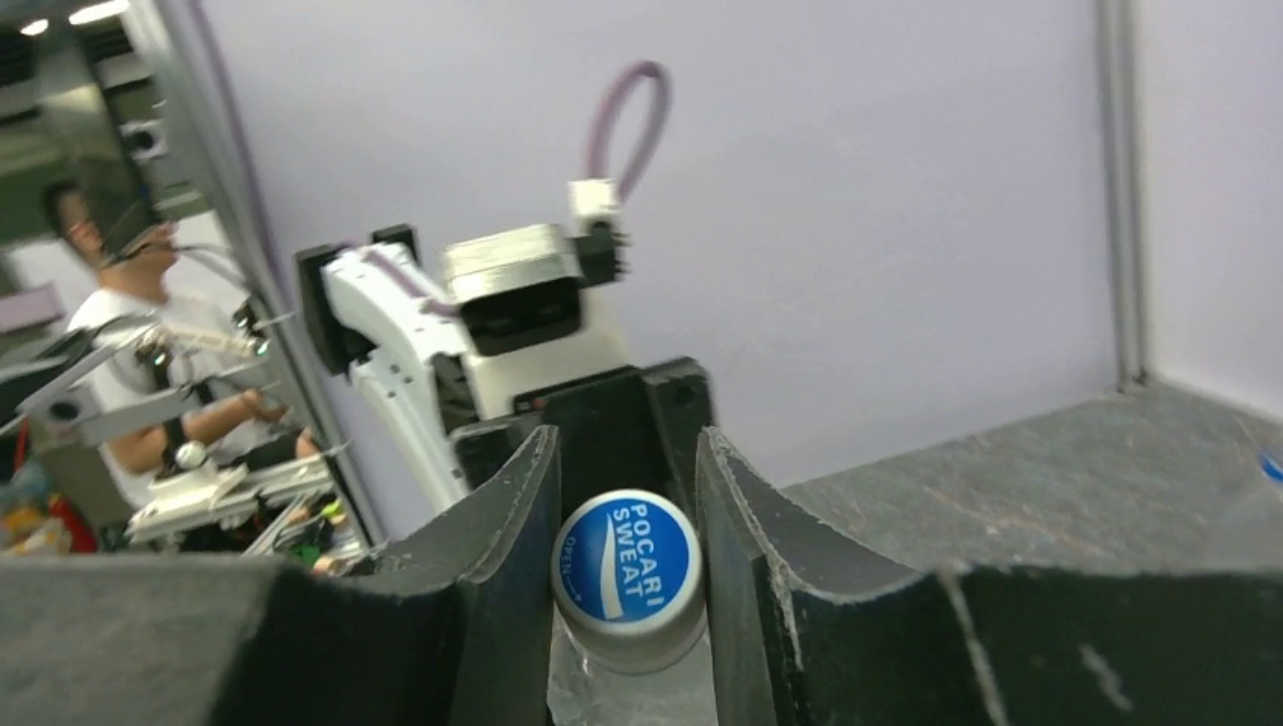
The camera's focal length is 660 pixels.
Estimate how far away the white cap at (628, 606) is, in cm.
11.5
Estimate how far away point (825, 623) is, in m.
0.051
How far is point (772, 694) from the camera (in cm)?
6.9
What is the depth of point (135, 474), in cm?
128.2
